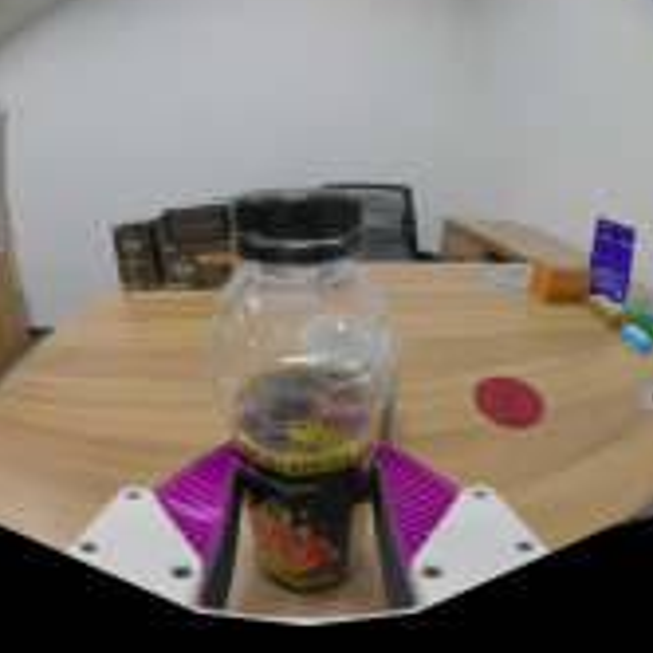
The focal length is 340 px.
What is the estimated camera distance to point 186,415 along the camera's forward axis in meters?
0.330

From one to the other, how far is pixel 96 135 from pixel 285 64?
45.51 inches

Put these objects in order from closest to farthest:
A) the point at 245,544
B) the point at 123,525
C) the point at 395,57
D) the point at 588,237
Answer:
the point at 123,525
the point at 245,544
the point at 588,237
the point at 395,57

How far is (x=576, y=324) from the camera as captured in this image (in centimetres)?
51.8

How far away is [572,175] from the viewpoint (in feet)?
3.543

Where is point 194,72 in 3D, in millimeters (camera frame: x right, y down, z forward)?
(-693, -1361, 1364)

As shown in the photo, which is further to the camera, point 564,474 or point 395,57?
point 395,57

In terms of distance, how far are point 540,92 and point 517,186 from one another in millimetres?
572

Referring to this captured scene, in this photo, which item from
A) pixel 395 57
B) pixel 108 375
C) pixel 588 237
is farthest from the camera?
pixel 395 57

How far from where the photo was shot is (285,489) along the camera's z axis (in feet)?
0.362

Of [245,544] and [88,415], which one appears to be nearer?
[245,544]

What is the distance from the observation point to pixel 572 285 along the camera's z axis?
592mm

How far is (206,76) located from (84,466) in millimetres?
1902

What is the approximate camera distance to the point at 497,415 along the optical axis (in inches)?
12.84

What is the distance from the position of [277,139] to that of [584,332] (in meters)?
1.649

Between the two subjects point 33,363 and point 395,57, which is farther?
point 395,57

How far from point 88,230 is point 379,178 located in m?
1.744

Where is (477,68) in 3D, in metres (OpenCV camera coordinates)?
(0.952, -1.541, 1.472)

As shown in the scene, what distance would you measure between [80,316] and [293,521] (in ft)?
2.061

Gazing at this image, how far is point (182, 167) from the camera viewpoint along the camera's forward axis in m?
1.594

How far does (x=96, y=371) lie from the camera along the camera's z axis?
15.17 inches

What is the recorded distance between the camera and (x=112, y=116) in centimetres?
138.1

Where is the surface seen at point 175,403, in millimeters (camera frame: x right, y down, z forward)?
(-165, 86, 347)
